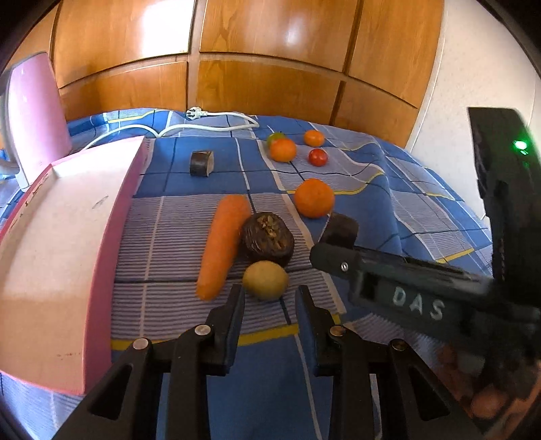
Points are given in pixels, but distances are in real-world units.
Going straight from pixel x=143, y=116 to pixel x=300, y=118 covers 40 centimeters.
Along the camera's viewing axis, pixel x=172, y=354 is 6 centimeters out.
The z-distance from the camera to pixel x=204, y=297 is 11 centimeters.
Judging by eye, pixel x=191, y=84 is 35 centimeters from the camera.
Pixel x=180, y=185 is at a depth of 21 centimeters.
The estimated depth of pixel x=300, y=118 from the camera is 49 centimeters.
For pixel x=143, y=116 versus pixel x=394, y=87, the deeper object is pixel x=394, y=87.
